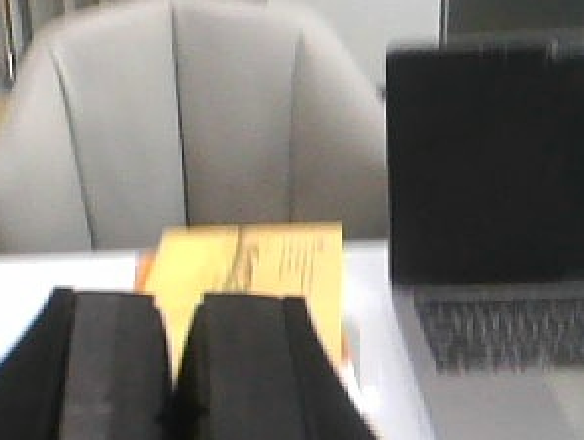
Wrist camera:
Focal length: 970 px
(1) Compute the depth of the spot at pixel 86,199 in camera coordinates. In mm, please.
Solution: 1118 mm
(2) What is the distance between the camera and the spot at pixel 147,135? In mm, please.
Solution: 1134 mm
(3) In this picture, how far from the camera is the spot at pixel 254,211? In mm, please.
Solution: 1177 mm
(4) Which is nearer to us in this shot, the spot at pixel 523,399 or the spot at pixel 147,268?
Solution: the spot at pixel 523,399
(5) What's the z-distance of the spot at pixel 145,207 from the camera? In mm, please.
Solution: 1150 mm
(6) What's the camera depth reading for the spot at pixel 301,276? In mm, please.
Solution: 721 mm
(7) Checking: how far is the spot at pixel 523,399 from the spot at pixel 86,199? In mm, please.
Solution: 599 mm
(8) Estimate the true distance between the spot at pixel 254,211 and the spot at pixel 145,207. In mm, please.
Solution: 132 mm
